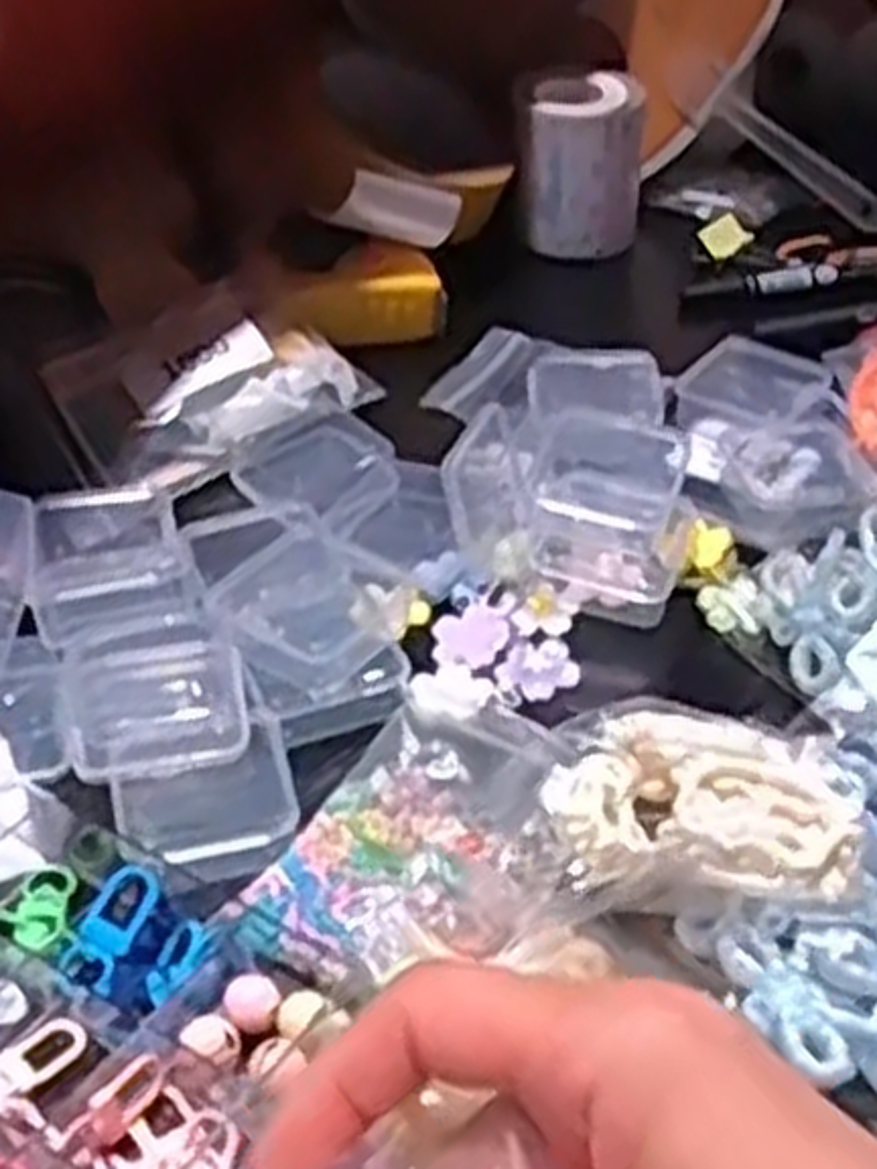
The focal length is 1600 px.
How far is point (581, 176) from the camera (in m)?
0.648
